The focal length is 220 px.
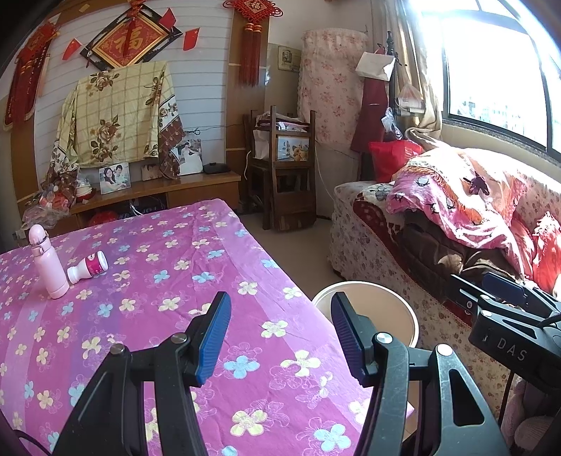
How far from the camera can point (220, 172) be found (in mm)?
1622

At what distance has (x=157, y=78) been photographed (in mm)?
1101

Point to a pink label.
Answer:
(88,266)

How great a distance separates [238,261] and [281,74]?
1943mm

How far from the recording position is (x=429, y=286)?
1.821 ft

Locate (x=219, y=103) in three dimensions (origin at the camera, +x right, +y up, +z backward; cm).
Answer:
(-50.1, 103.4, -153.8)

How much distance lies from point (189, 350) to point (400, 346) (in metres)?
0.082

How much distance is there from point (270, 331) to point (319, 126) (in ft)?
5.498

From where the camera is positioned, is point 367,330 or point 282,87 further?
point 282,87

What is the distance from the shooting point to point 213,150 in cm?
167.8

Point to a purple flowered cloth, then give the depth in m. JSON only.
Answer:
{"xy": [166, 281], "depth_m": 0.387}

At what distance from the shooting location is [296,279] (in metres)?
1.123

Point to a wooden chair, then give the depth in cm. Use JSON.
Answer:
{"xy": [284, 175], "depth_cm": 158.2}

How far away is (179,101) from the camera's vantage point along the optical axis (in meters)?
1.368

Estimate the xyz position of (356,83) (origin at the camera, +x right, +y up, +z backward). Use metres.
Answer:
(0.603, 1.166, -1.385)

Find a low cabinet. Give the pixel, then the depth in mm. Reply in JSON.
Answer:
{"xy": [155, 188], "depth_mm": 1299}

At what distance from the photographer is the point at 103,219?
1129 millimetres

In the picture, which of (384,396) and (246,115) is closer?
(384,396)

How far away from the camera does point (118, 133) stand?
44.47 inches

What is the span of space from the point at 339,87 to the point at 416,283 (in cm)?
155.5

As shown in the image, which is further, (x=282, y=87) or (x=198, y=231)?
(x=282, y=87)

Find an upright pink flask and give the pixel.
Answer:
(46, 261)
